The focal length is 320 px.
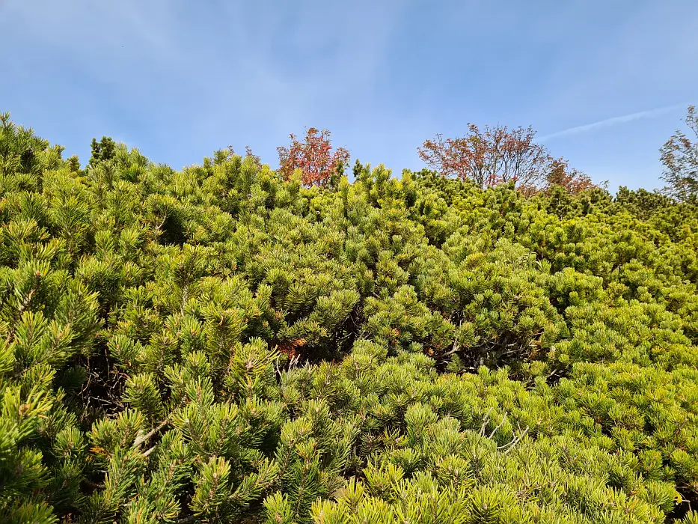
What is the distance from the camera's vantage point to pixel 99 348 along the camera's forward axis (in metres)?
1.90

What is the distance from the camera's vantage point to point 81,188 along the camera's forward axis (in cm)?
239

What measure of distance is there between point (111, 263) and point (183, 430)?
1089 mm

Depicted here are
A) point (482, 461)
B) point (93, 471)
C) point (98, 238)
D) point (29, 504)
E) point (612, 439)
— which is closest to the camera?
point (29, 504)

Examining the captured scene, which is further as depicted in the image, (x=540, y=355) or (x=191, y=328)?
(x=540, y=355)

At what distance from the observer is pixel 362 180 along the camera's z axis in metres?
4.72

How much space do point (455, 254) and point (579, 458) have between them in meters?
2.37

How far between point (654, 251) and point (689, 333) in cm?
139

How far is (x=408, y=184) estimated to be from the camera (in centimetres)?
457

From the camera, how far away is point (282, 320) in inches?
111

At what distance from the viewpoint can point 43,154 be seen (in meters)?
2.88

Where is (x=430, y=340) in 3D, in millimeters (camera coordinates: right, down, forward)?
(877, 849, 3430)

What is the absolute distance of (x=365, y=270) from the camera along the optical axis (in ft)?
11.8

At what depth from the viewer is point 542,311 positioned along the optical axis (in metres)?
3.43

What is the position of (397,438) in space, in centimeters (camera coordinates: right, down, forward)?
(33, 119, 216)

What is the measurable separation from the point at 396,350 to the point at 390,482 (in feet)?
5.75

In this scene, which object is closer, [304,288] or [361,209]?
[304,288]

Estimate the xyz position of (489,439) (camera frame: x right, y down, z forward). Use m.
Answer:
(0.86, 1.09, 1.95)

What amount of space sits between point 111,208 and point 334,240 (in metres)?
2.05

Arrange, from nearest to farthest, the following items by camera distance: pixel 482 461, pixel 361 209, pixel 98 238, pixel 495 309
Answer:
pixel 482 461, pixel 98 238, pixel 495 309, pixel 361 209

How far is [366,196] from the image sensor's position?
4.45m

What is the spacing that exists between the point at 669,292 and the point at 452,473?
3942 mm

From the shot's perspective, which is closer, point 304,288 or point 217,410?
point 217,410
